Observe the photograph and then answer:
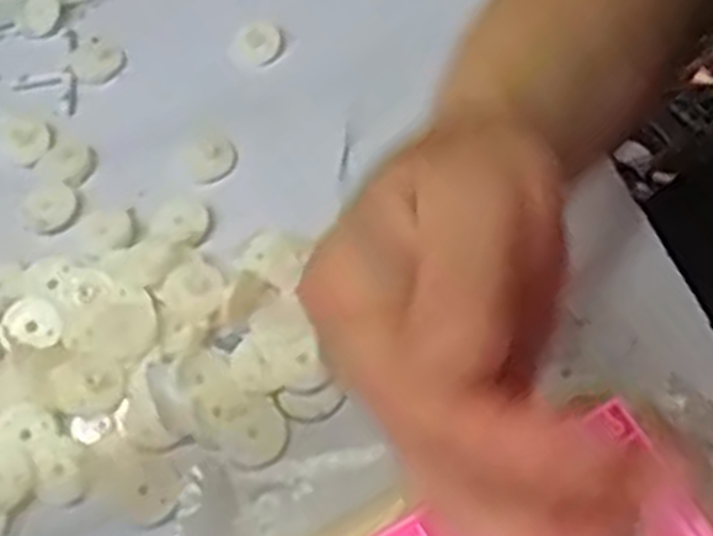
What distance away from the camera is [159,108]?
19.21 inches

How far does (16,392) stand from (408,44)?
0.720 feet

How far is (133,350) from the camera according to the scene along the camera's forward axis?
416 mm

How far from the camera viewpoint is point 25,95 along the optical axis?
50.0 cm

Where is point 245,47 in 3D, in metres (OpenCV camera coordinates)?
(-0.052, -0.102, 0.494)

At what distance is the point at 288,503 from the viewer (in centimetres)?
38.4

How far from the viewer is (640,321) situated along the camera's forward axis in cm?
39.8

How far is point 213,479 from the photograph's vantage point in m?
0.383

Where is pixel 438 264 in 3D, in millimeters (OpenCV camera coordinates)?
(19, -1, 240)

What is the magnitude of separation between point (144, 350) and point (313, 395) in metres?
0.067

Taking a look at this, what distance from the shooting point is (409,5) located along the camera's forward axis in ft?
1.628

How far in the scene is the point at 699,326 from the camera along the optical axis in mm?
392

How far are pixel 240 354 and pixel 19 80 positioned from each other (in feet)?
0.613

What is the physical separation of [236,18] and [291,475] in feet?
0.748

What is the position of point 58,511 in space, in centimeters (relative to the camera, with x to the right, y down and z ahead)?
(-10.3, 8.3, 39.7)

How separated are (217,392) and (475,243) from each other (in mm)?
187

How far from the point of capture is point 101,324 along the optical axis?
1.383 ft

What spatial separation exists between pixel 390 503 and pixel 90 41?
284 millimetres
